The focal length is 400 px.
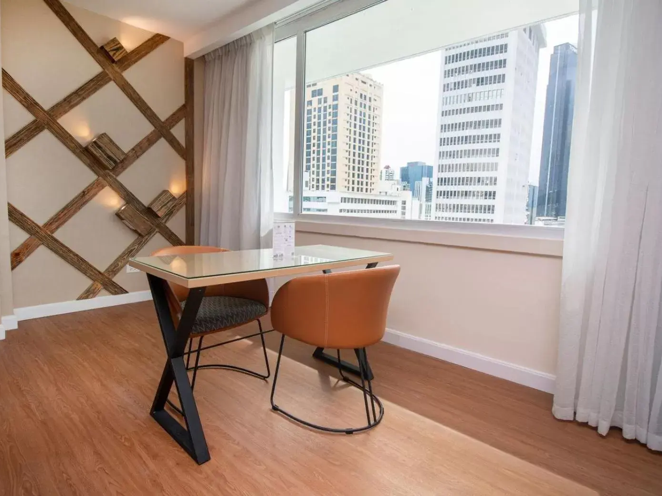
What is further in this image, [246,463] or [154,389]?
[154,389]

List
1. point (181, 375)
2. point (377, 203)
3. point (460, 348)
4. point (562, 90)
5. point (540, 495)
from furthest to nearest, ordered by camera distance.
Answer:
point (377, 203) > point (460, 348) > point (562, 90) > point (181, 375) > point (540, 495)

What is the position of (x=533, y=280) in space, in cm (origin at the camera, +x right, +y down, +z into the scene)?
(114, 18, 224)

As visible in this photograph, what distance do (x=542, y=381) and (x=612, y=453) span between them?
552 mm

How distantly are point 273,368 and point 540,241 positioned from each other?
5.62 ft

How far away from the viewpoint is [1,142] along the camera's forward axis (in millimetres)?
3051

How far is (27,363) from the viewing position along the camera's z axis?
8.27 ft

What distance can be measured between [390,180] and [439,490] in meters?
2.14

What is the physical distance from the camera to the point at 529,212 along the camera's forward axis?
2.33m

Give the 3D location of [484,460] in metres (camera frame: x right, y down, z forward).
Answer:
(0.62, 0.86, 1.61)

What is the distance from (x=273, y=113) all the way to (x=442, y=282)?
226 cm

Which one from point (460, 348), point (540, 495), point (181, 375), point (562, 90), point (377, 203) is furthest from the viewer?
point (377, 203)

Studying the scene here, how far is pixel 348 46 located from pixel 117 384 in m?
2.94

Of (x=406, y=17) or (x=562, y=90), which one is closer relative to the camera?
(x=562, y=90)

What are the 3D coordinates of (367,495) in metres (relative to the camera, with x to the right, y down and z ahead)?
(0.13, 0.87, 1.41)

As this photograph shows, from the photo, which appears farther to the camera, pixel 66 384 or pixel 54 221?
pixel 54 221

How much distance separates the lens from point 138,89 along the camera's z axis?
390 cm

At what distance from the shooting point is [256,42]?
3590 millimetres

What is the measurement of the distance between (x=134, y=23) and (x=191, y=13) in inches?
25.5

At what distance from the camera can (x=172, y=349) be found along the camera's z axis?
172 cm

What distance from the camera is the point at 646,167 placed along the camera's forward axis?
168 centimetres

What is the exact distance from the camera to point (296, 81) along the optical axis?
3.60 m

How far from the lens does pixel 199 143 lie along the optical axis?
4401 mm
